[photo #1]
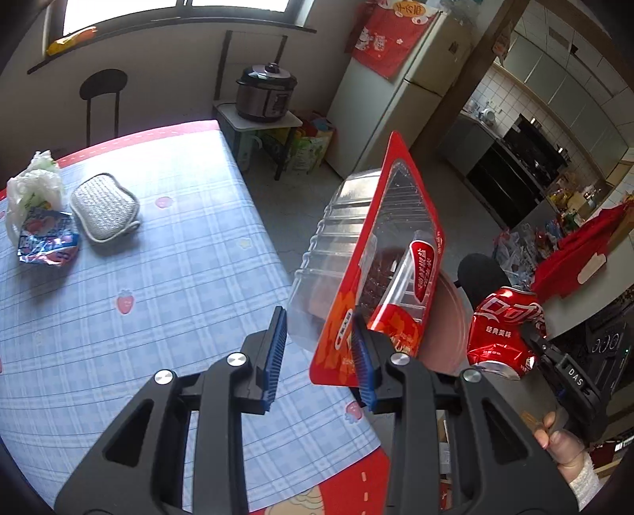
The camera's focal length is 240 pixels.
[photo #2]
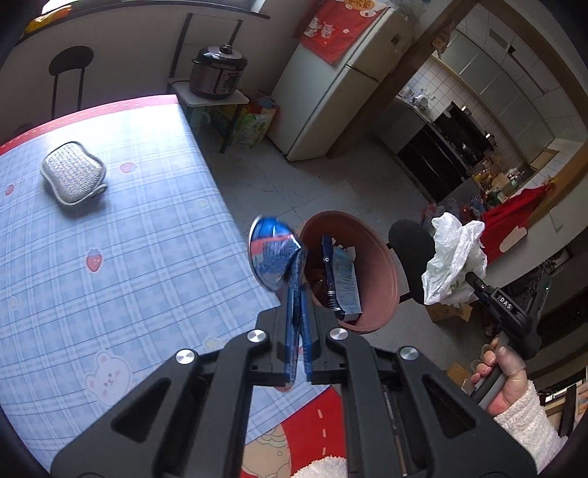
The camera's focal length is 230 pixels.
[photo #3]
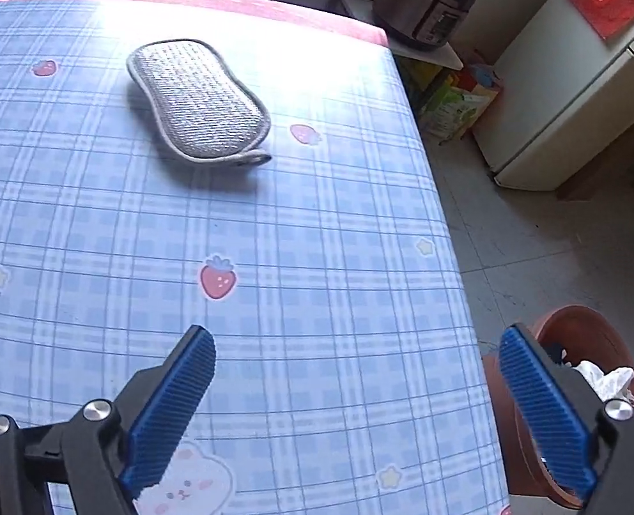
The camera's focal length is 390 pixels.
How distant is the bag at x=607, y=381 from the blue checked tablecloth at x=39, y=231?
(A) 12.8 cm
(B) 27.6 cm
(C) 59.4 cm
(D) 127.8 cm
(C)
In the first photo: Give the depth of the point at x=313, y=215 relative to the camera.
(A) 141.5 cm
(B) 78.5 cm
(A)
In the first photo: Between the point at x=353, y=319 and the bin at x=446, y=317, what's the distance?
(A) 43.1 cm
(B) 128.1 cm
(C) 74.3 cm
(A)
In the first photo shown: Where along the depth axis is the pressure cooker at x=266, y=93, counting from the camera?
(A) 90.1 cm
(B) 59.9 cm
(A)
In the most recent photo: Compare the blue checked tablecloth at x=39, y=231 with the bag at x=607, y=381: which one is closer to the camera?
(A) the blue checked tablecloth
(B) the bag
(A)
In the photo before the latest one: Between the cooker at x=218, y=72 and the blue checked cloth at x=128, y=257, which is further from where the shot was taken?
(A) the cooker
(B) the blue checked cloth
(A)
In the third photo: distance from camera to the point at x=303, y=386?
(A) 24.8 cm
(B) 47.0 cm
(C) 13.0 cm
(A)
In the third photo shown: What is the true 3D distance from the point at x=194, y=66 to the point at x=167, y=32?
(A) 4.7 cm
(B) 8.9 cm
(B)
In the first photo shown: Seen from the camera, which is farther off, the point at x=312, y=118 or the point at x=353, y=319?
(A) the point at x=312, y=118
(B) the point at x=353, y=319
(A)
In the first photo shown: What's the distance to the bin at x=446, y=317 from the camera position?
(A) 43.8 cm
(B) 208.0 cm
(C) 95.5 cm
(A)
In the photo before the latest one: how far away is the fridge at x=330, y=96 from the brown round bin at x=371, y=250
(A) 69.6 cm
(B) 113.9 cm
(B)
